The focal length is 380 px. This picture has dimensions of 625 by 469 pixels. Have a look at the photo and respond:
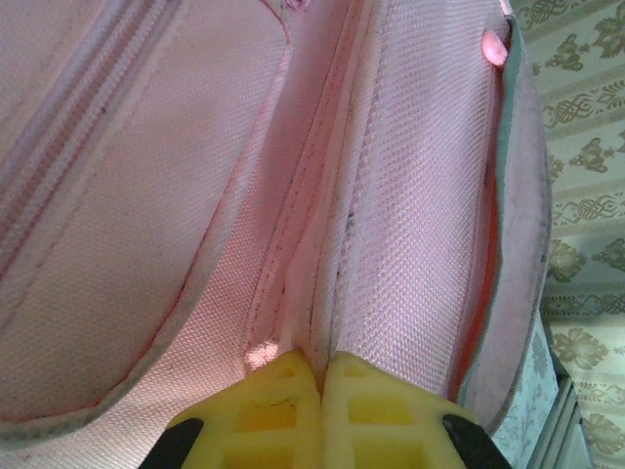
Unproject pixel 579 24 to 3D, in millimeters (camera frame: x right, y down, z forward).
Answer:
(343, -273, 490)

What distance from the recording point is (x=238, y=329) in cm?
11.3

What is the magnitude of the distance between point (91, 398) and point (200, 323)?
31 millimetres

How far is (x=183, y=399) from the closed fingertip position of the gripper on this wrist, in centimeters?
4.2

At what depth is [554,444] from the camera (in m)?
0.496

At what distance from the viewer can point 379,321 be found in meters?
0.097

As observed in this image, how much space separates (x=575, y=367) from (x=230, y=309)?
2.183 feet

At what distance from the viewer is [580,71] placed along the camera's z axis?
500mm

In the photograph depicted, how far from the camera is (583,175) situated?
523 millimetres

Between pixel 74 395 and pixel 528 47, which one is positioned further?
pixel 528 47

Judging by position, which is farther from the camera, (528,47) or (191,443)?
(528,47)

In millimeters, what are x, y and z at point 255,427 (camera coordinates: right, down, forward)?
(-10, 33, 64)

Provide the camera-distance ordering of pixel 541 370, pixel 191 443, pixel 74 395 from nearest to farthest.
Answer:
pixel 191 443 → pixel 74 395 → pixel 541 370

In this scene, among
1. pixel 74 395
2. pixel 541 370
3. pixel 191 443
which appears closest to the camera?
pixel 191 443

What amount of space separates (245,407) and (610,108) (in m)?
0.607

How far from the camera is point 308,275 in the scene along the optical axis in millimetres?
85

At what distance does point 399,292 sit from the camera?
10.3 centimetres

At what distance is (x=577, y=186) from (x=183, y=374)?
1.959 feet

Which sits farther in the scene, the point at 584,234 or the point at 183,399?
the point at 584,234

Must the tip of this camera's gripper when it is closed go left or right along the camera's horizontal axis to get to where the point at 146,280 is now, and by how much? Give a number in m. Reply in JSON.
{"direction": "left", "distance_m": 0.046}

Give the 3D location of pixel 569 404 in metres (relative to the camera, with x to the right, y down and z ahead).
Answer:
(0.383, 0.255, 0.568)

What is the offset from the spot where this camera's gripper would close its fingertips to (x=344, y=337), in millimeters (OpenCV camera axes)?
(4, -12, -10)

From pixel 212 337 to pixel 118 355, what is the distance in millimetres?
24

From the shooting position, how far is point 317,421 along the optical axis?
62 mm

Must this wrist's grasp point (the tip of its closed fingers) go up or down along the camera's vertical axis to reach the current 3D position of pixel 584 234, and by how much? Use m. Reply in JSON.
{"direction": "up", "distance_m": 0.036}

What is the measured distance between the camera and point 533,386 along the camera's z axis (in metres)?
0.482

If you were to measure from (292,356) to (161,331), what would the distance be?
0.037m
